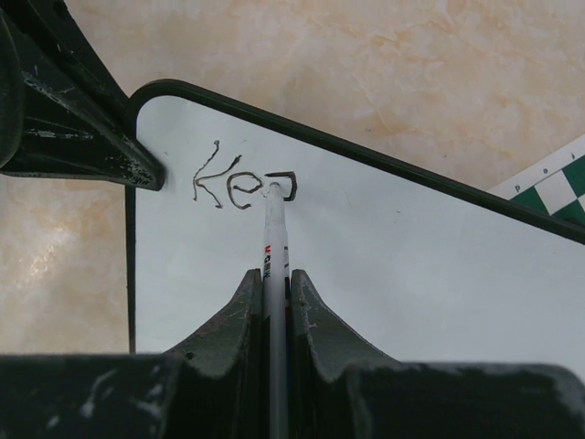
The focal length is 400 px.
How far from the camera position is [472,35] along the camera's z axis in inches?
16.82

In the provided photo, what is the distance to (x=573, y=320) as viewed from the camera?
0.21m

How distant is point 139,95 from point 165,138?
22 mm

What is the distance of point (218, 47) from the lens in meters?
0.40

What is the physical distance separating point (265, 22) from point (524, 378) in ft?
1.43

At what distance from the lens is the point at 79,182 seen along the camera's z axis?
38.7 centimetres

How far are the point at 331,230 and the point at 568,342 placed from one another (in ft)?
0.51

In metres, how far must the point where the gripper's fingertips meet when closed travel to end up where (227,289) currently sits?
0.11

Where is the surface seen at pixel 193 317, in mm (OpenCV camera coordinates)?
(-70, 70, 279)

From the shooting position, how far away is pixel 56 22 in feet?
0.55

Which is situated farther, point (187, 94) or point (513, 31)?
point (513, 31)

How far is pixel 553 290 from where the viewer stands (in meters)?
0.20

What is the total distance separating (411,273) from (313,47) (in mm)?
294

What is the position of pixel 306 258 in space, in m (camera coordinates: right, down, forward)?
(0.008, 0.021, 0.217)

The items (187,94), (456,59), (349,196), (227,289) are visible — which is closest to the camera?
(187,94)

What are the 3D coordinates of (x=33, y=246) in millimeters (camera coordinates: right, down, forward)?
(-253, 26, 381)

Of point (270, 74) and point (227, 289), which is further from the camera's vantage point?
point (270, 74)

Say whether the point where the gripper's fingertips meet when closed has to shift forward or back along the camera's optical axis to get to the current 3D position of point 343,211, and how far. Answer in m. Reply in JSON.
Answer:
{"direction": "forward", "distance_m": 0.041}

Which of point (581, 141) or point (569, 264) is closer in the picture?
point (569, 264)

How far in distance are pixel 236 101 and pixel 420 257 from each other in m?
0.12

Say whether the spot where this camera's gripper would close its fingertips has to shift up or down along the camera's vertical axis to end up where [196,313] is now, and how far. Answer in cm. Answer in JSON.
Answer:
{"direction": "down", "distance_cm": 4.4}

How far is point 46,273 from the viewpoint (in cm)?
38.1

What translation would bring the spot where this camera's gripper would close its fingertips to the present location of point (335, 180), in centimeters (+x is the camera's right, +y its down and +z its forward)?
(2.4, -3.9, 3.1)

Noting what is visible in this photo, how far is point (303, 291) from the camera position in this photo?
0.11m

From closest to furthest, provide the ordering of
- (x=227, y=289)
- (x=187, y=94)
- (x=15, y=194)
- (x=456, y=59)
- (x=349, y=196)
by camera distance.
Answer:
1. (x=187, y=94)
2. (x=349, y=196)
3. (x=227, y=289)
4. (x=15, y=194)
5. (x=456, y=59)

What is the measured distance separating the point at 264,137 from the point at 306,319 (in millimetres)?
100

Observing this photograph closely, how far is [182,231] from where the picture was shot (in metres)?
0.22
